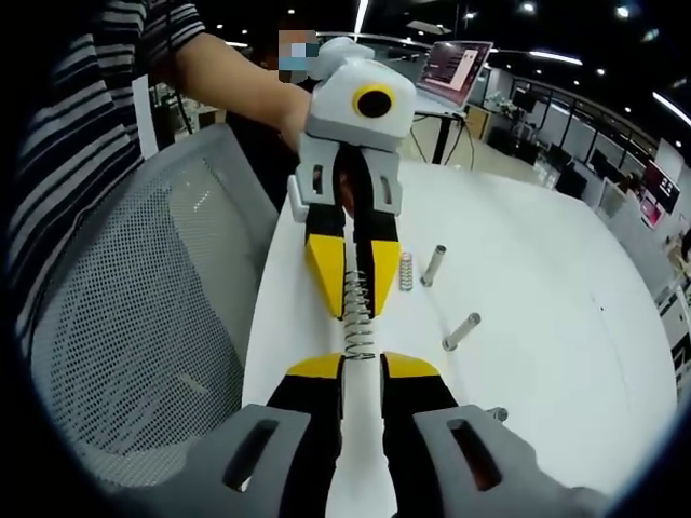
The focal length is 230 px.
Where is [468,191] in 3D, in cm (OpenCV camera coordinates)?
(26.2, -14.8, 46.5)

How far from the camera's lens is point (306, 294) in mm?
247

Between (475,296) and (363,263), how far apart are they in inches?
7.46

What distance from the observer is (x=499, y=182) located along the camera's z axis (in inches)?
21.31

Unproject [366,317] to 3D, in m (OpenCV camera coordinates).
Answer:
(0.007, 0.036, 0.129)

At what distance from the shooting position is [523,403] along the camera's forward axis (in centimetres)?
15.5

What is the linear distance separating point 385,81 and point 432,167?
480mm

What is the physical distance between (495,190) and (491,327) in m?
0.421

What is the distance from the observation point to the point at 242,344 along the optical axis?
0.220 metres

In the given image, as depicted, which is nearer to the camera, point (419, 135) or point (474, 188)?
point (474, 188)

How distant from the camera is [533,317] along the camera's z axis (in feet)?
0.766

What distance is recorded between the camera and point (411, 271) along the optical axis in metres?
0.273

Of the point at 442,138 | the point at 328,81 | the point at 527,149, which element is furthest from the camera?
the point at 527,149

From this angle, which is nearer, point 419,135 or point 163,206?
point 163,206

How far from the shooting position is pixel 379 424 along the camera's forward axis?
0.154m

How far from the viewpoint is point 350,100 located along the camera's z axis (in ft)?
0.400

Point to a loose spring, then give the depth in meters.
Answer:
(406,271), 0.272 meters

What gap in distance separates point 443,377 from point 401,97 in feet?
0.770
